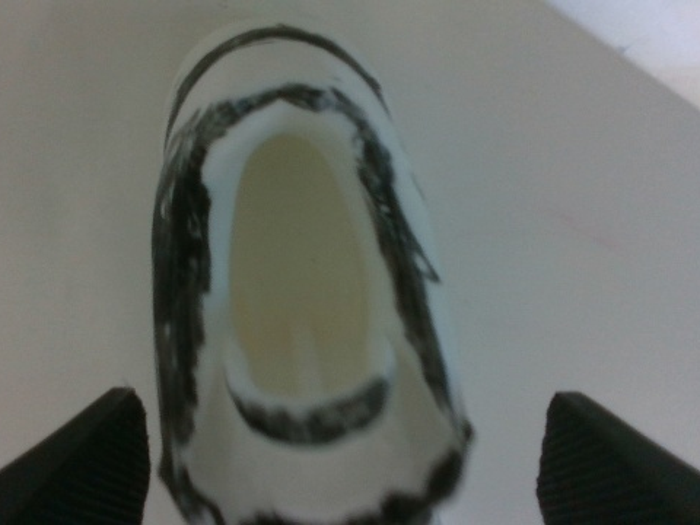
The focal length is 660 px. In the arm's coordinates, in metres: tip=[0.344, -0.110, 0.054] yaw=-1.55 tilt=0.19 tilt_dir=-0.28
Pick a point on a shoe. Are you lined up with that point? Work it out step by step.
Shoe: pixel (304, 277)
Spot straight below the gripper: (341, 443)
Offset right in the image: about -0.005 m
Offset up in the image: about 0.022 m
Image right, in the arm's axes = (cos(yaw), sin(yaw)) = (cos(-1.55), sin(-1.55)) = (0.021, -1.000)
Image up, in the arm's axes = (-sin(yaw), cos(yaw)) = (1.000, 0.021)
Move = offset right * image right + offset up * image up = -0.005 * (0.021, -1.000) + 0.022 * (1.000, 0.021) = (0.022, 0.005) m
Goal = tip + move = (0.344, -0.110) + (0.022, 0.005) = (0.366, -0.105) m
Distance to move = sqrt(0.022^2 + 0.005^2) = 0.023 m
Lined up (within 0.02 m)? 0.023 >= 0.02, so no
